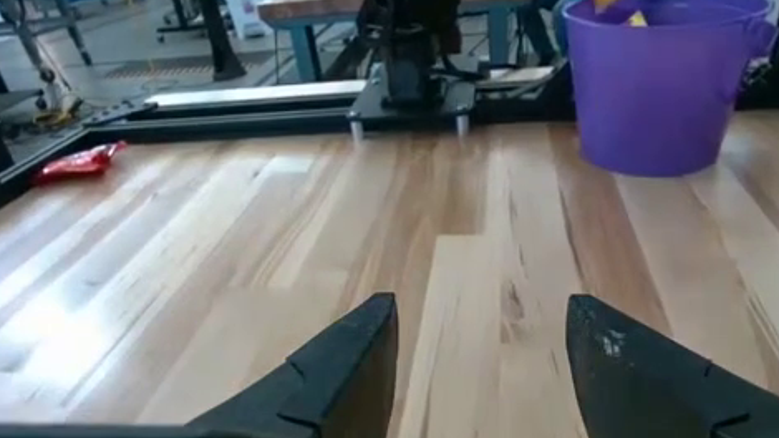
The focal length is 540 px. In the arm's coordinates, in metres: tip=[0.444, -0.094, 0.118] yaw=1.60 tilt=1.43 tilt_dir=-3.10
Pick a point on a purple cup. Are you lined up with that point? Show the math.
Purple cup: pixel (667, 75)
Spot straight below the gripper: below the picture
Gap right in the picture ≈ 0.143 m
Gap up in the picture ≈ 0.280 m
Picture right, in the arm's axes = (cos(yaw), sin(yaw)) = (cos(1.60), sin(1.60)) = (-0.029, 1.000)
Picture up, in the arm's axes = (-sin(yaw), cos(yaw)) = (-1.000, -0.029)
Move = gap right · picture right + gap up · picture up = 0.143 · (-0.029, 1.000) + 0.280 · (-1.000, -0.029) = (-0.284, 0.135) m
New position = tip + move = (0.444, -0.094) + (-0.284, 0.135) = (0.160, 0.041) m
Distance to move = √((-0.284)² + 0.135²) = 0.314 m
Lined up (within 0.02 m)? 0.314 ≥ 0.02, so no
